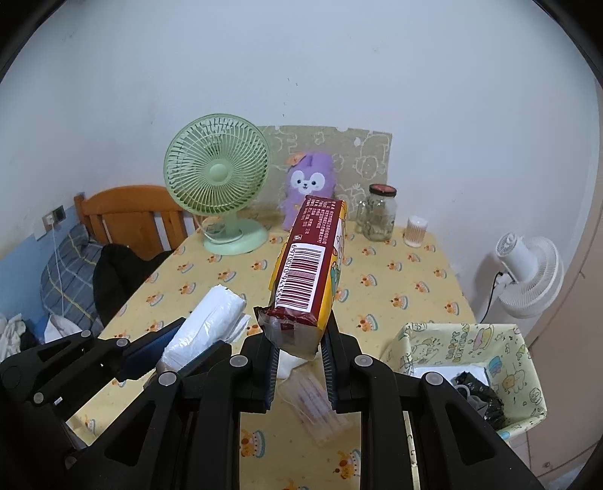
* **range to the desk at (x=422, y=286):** 44.3 cm
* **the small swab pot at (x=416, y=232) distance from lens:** 56.0 cm
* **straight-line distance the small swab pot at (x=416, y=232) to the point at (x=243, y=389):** 60.2 cm
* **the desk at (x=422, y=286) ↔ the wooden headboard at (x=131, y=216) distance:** 108.6 cm
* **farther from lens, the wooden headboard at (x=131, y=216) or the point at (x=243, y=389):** the wooden headboard at (x=131, y=216)
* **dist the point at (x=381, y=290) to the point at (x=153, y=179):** 85.8 cm
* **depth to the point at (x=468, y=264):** 69.7 cm
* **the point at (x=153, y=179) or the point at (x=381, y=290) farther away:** the point at (x=153, y=179)
